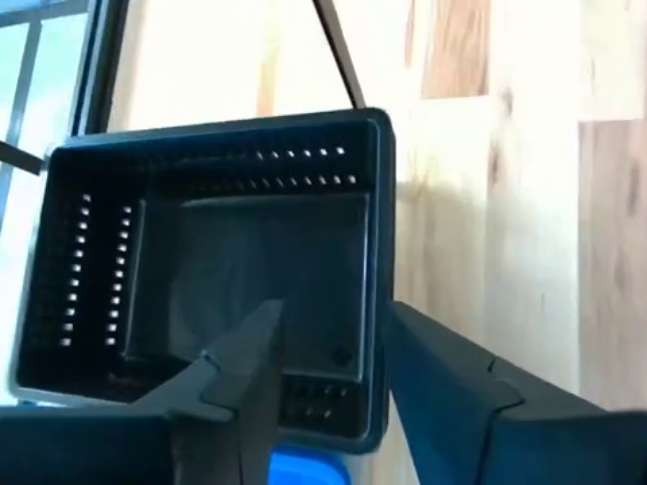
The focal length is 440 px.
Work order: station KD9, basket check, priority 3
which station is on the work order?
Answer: The work order lists station KD9.
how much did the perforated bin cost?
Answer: Can't tell its price from a photo.
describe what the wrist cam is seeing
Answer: A black plastic basket with rows of small holes in its sides sits on a light wood-plank surface, and it looks empty. Two dark gripper fingers reach in from the bottom, with a bit of something bright blue showing between them. At the upper left there's a dark-framed panel with a bright, pale area beyond it.
Of the black basket located at column 247, row 256 and the spot at column 0, row 247, which one is farther from the camera?
Answer: The farther one is the spot at column 0, row 247.
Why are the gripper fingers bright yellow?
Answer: They aren't, they're dark grey or black.
